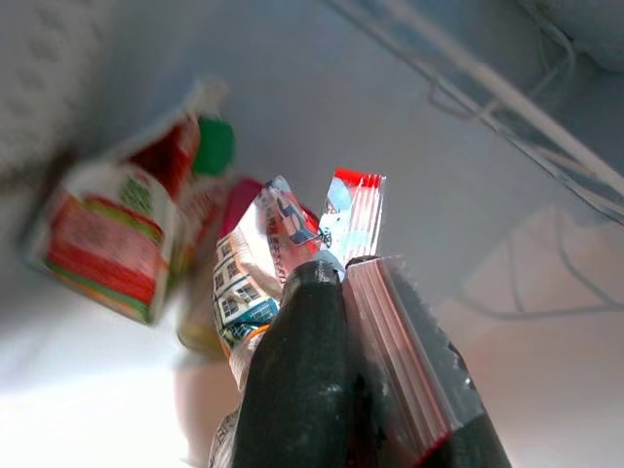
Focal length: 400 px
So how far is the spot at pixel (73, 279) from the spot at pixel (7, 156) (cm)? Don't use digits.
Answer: eight centimetres
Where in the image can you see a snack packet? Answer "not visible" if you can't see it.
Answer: (356, 229)
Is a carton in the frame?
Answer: yes
